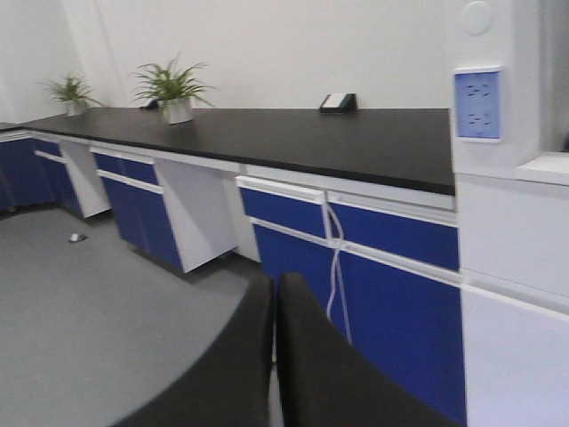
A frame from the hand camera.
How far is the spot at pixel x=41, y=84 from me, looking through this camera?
About 374.5 centimetres from the camera.
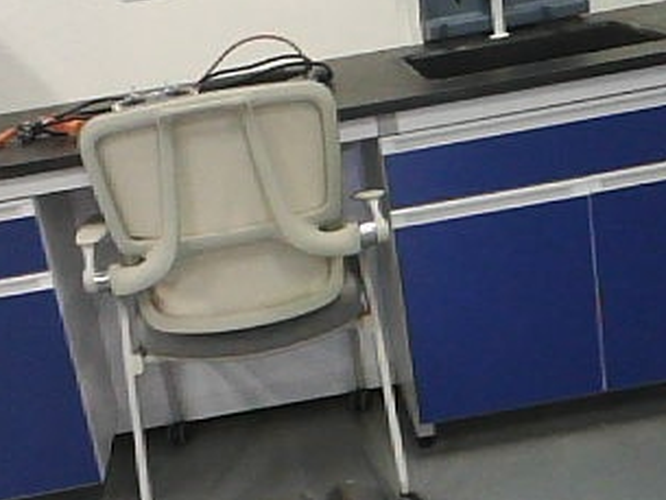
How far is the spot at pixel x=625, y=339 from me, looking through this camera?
About 219.3 centimetres from the camera.
